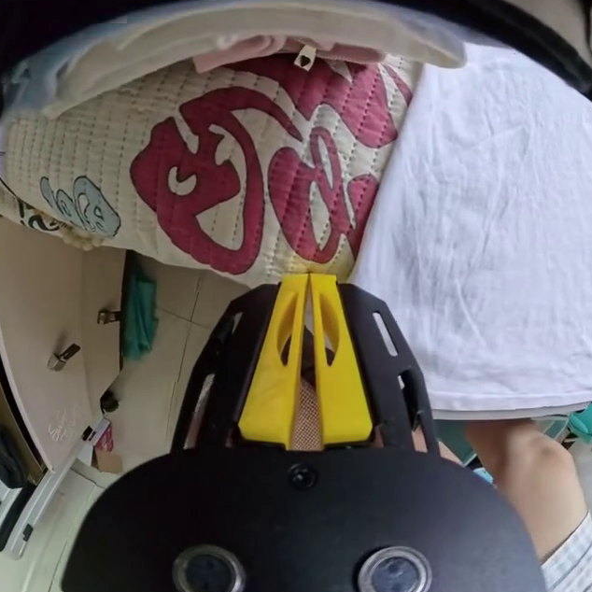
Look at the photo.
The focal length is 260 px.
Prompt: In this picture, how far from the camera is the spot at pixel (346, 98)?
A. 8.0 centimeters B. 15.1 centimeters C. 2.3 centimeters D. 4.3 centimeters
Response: B

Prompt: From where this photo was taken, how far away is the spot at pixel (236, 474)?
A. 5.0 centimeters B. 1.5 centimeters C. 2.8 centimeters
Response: A

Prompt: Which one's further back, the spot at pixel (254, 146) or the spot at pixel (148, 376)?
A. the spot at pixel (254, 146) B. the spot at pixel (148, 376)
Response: B

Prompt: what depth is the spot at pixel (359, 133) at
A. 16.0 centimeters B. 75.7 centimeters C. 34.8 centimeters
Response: A

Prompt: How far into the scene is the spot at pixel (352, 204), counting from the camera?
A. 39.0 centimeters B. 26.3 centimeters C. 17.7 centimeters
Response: C

